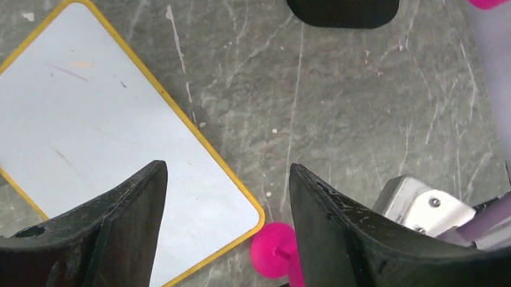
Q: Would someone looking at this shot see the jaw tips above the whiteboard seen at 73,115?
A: No.
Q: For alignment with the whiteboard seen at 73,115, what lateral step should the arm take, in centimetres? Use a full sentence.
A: The lateral offset of the whiteboard seen at 73,115 from the gripper fingertips is 16.5 centimetres to the left.
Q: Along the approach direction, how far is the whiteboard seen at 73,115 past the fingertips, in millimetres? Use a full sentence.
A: The remaining forward travel before the fingers are even with the whiteboard seen at 73,115 is 154 millimetres.
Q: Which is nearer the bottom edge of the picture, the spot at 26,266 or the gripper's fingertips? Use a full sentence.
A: The spot at 26,266 is closer to the bottom edge than the gripper's fingertips.
